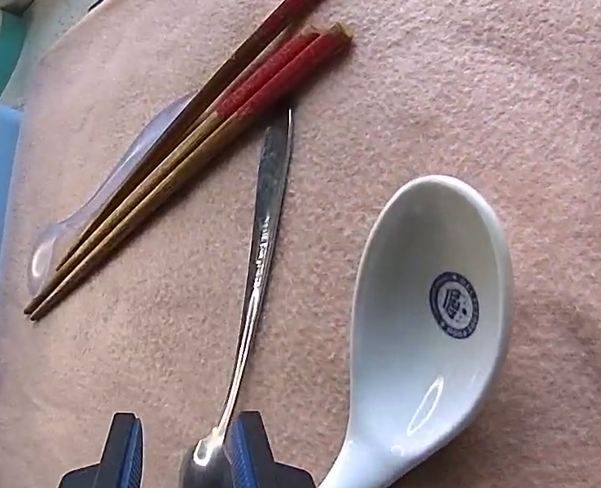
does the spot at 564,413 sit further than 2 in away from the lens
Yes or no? yes
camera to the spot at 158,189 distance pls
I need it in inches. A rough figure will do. 7 in or so.
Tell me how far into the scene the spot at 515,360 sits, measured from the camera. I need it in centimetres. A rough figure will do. 11 cm, roughly.
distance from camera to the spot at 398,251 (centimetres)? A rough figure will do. It's about 11 cm away.
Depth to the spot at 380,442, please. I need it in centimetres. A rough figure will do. Around 11 cm.
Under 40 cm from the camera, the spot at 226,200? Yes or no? yes
